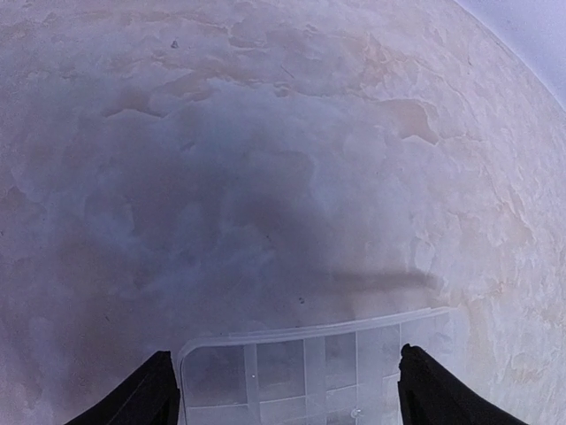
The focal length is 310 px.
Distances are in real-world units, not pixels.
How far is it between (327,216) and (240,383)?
8.0cm

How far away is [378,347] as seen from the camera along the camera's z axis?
133 mm

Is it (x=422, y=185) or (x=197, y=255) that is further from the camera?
(x=422, y=185)

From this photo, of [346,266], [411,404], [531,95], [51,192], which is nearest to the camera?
[411,404]

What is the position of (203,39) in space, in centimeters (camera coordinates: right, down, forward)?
(-4.0, -8.8, 13.8)

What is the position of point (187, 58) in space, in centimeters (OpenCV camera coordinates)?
(-4.6, -7.4, 13.3)

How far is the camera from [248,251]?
12.4 cm

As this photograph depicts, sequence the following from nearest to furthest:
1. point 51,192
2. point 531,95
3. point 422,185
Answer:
point 51,192
point 422,185
point 531,95

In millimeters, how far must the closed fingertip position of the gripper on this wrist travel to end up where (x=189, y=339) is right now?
41

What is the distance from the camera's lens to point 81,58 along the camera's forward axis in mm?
117

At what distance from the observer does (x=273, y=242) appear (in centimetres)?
12.8

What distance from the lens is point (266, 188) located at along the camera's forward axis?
132 mm

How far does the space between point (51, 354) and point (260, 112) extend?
13.9 cm

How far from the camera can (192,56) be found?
134mm

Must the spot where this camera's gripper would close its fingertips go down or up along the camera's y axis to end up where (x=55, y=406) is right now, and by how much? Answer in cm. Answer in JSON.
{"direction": "down", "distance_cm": 2.8}

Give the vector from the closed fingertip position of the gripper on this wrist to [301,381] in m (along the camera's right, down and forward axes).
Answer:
(0.006, 0.019, 0.023)

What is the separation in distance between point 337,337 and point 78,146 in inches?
5.46

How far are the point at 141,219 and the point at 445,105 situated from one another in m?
0.192

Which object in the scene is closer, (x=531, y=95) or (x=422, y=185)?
(x=422, y=185)

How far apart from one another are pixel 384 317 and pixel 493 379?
111mm

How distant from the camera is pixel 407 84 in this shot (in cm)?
17.4

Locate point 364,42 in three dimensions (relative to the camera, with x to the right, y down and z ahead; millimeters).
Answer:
(50, -107, 171)

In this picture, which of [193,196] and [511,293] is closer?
[193,196]

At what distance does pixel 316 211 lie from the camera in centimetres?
13.7

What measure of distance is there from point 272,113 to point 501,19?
1.092ft

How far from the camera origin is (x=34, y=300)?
9.3cm

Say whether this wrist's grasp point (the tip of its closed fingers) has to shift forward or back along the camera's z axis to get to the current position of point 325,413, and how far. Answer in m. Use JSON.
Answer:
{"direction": "forward", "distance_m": 0.024}
